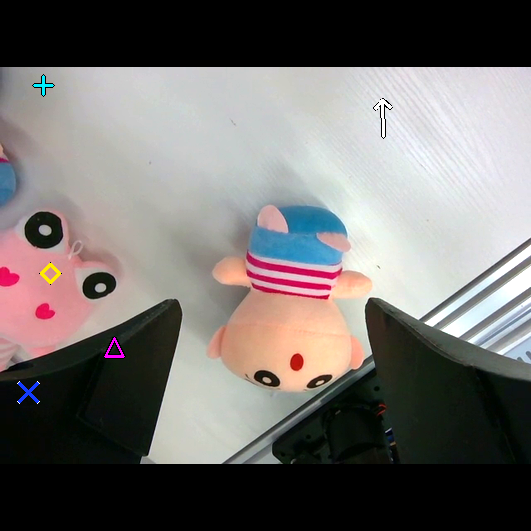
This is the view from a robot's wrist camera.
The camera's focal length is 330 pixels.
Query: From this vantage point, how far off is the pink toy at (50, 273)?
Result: 27.1 centimetres
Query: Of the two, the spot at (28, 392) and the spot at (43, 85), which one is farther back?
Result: the spot at (43, 85)
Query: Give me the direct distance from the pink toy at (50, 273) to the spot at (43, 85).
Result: 16.6 centimetres
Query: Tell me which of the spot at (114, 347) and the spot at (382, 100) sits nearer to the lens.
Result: the spot at (114, 347)
